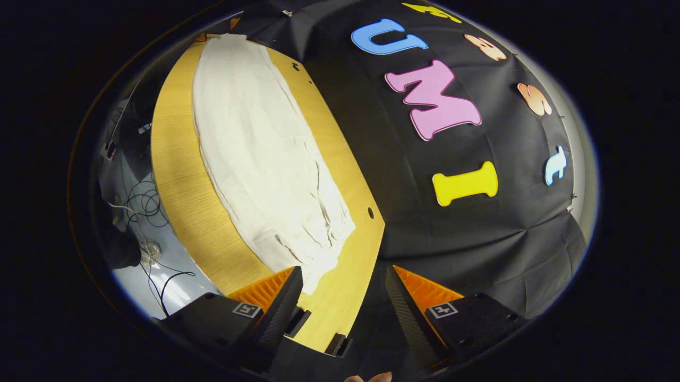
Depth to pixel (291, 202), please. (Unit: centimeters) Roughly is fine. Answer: The camera is 34 centimeters from pixel (291, 202).
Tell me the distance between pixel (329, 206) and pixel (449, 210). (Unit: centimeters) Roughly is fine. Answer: 65 centimeters or so.
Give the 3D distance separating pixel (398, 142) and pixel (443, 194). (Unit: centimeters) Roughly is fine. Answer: It comes to 36 centimeters.
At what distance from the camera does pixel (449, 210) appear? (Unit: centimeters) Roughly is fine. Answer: 74 centimeters.
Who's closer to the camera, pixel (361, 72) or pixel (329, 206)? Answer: Pixel (329, 206) is nearer the lens.
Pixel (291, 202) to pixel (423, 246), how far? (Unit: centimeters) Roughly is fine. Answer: Roughly 86 centimeters.
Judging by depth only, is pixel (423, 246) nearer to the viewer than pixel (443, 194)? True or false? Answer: False.
